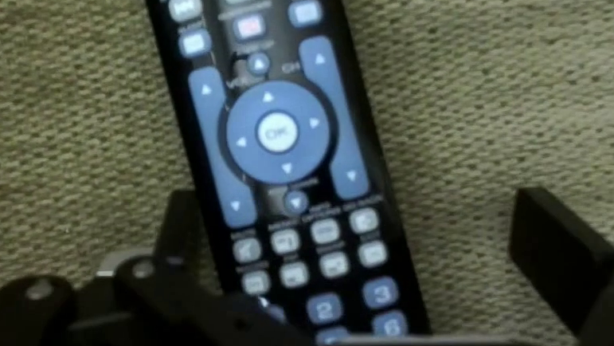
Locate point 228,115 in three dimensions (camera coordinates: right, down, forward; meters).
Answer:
(-0.018, -0.013, 0.128)

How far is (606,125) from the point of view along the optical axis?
0.535 feet

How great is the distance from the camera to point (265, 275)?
0.425ft

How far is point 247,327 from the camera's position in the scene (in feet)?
0.301

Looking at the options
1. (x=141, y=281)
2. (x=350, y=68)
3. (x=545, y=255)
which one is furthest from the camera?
(x=545, y=255)

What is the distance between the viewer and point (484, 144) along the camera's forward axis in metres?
0.157

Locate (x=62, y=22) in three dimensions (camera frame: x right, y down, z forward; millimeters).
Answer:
(-64, -39, 146)

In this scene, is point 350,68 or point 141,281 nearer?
point 141,281

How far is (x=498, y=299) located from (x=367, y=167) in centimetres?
5.5

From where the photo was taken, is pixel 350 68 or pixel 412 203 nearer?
pixel 350 68

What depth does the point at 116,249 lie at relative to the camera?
0.489 feet

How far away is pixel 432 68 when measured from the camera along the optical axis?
154 mm

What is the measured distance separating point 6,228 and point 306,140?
0.263 ft

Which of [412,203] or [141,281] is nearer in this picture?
[141,281]

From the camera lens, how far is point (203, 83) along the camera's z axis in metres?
0.127

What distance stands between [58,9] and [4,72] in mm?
22

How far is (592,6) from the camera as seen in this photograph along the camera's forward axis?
0.162m

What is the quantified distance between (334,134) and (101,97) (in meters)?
0.064

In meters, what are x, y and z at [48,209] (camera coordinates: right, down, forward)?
(-0.066, 0.009, 0.145)

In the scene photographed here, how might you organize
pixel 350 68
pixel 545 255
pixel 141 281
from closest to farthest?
1. pixel 141 281
2. pixel 350 68
3. pixel 545 255

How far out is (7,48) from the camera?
0.470 feet

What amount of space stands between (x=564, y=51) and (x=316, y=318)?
9.7 cm

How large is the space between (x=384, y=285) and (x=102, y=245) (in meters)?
0.071
